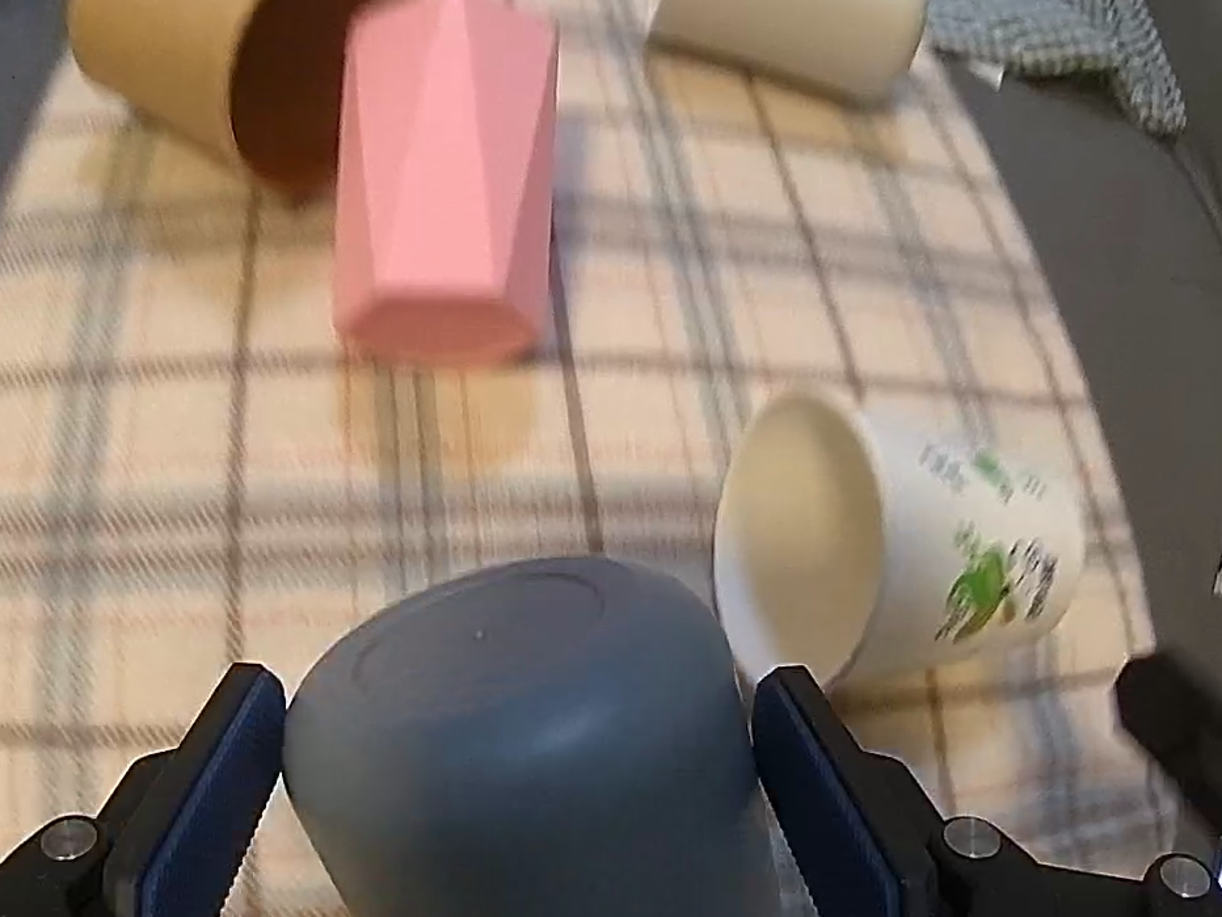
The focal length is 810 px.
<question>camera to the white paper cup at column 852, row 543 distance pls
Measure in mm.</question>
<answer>about 163 millimeters</answer>
